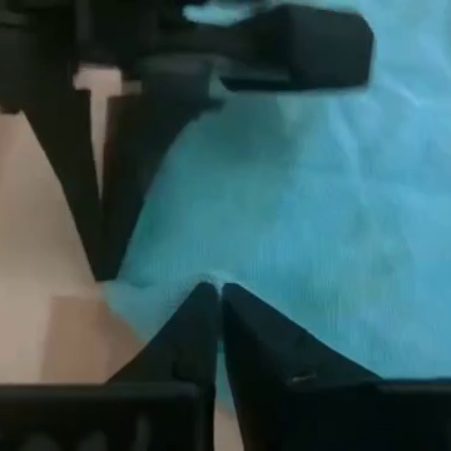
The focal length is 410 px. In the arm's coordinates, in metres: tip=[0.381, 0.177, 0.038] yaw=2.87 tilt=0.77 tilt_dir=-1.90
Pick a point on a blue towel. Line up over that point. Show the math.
Blue towel: at (356, 201)
Where the gripper would land: (196, 330)
Gap right in the image: about 0.075 m
Gap up in the image: about 0.059 m
Image right, in the arm's axes = (cos(yaw), sin(yaw)) = (cos(2.87), sin(2.87)) = (-0.963, 0.268)
Image up, in the arm's axes = (-sin(yaw), cos(yaw)) = (-0.268, -0.963)
Move = gap right * image right + gap up * image up = 0.075 * (-0.963, 0.268) + 0.059 * (-0.268, -0.963) = (-0.088, -0.037) m
New position = tip + move = (0.381, 0.177) + (-0.088, -0.037) = (0.293, 0.140) m
Distance to move = sqrt((-0.088)^2 + (-0.037)^2) = 0.095 m
Lined up before the move (within 0.02 m)? 0.095 >= 0.02, so no
